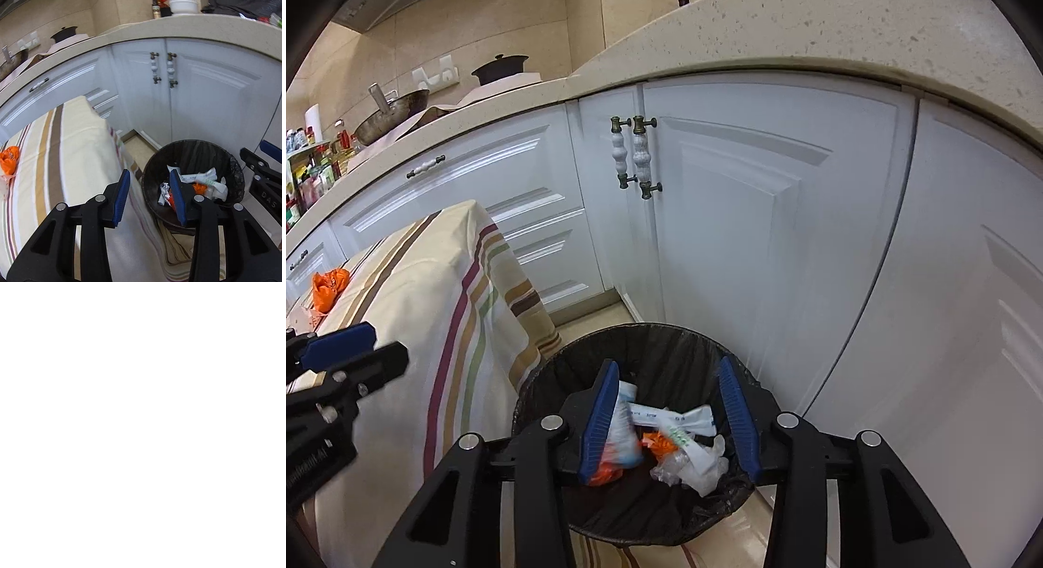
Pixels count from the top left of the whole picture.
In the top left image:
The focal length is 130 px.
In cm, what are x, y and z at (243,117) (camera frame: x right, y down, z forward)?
(25.2, -5.9, 25.8)

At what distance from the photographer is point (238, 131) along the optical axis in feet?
0.949

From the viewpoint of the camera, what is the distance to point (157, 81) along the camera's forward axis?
45.8 centimetres

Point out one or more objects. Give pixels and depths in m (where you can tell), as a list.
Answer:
- orange bag (9,159)
- bench (80,156): 0.187 m
- pale crumpled wrapper (2,186)

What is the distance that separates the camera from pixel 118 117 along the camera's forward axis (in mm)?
880

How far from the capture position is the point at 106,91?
0.724 meters

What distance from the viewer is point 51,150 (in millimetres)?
210

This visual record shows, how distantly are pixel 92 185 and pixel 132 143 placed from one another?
2.900 feet

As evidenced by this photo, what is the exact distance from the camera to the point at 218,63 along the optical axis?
23.8 centimetres

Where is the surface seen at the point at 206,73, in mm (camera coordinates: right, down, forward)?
(167, -174, 283)

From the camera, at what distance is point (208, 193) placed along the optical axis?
0.316 meters

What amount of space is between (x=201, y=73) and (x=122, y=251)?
1.283 ft

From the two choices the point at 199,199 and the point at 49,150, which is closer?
the point at 199,199

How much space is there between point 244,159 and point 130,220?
0.161 metres

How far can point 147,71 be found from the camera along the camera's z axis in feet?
1.565

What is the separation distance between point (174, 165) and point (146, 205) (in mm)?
198

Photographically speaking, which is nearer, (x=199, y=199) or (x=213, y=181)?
(x=199, y=199)

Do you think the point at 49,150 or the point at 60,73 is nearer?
the point at 49,150
